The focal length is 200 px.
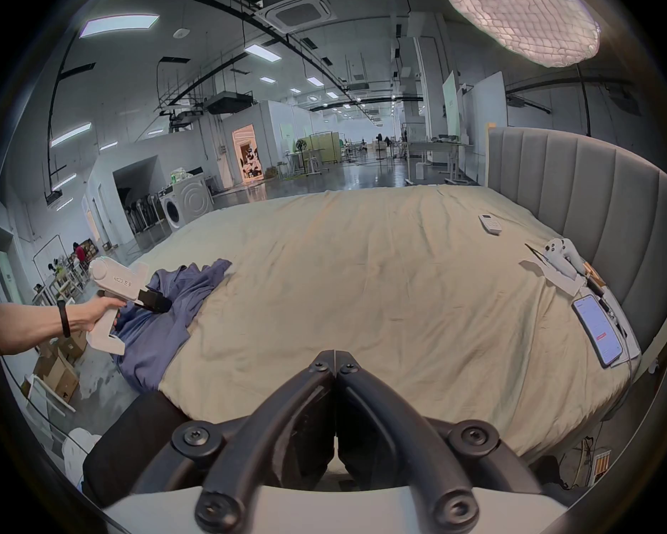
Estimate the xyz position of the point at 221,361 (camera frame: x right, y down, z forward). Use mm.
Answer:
(-177, 148, 264)

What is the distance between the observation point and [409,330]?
27.4cm

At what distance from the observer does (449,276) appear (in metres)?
0.356

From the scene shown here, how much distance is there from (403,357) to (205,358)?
309 mm

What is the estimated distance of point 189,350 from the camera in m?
0.284

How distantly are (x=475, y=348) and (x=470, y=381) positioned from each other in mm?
54

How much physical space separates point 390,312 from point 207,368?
309 mm

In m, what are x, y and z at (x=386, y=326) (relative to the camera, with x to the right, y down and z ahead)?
(0.080, 0.090, 0.289)

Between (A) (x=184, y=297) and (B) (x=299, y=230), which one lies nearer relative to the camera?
(A) (x=184, y=297)

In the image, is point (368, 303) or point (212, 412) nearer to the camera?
point (212, 412)

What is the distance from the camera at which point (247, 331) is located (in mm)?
315

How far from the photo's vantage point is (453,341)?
0.240 metres

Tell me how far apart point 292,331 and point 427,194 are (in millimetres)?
843

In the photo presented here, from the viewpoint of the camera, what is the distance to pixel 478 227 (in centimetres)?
50.0

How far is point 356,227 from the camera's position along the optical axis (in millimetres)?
601

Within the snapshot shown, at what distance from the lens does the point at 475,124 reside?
2266 mm

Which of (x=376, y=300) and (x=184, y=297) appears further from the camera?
(x=184, y=297)

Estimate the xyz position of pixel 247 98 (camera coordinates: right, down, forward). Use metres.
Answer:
(-3.203, -6.196, 5.278)

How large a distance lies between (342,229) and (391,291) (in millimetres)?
309

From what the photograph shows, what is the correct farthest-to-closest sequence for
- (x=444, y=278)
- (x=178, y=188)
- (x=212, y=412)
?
(x=178, y=188)
(x=444, y=278)
(x=212, y=412)

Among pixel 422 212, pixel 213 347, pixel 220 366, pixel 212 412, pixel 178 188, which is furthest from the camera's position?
pixel 178 188

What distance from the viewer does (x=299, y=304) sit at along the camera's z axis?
14.12 inches

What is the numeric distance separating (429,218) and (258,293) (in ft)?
1.805
